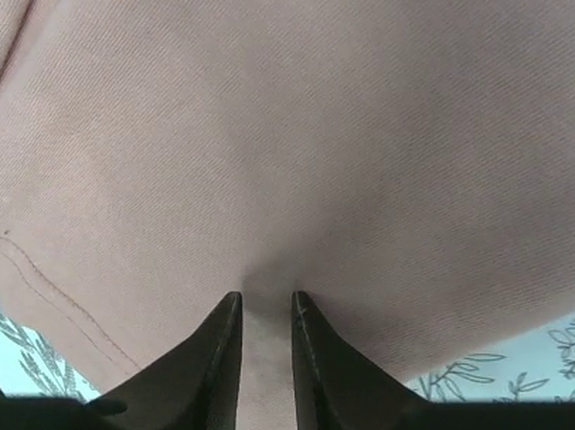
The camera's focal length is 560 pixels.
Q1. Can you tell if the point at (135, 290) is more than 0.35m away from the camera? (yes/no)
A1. No.

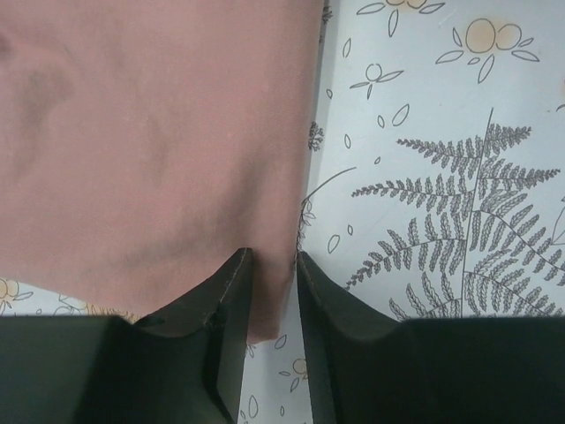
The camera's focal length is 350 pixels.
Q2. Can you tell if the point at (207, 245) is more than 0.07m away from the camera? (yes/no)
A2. Yes.

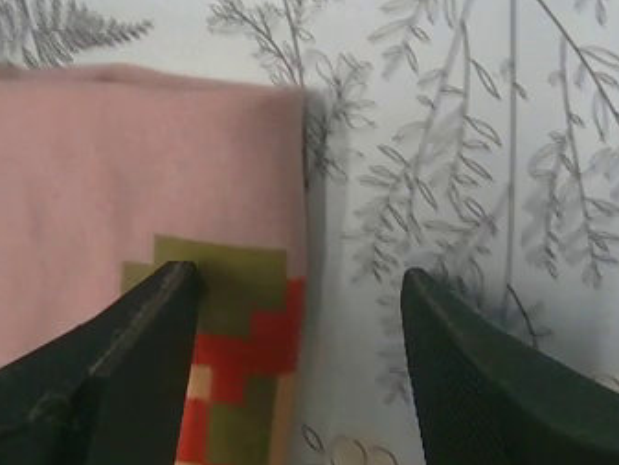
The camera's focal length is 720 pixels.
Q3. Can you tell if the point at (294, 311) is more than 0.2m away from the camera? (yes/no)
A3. No.

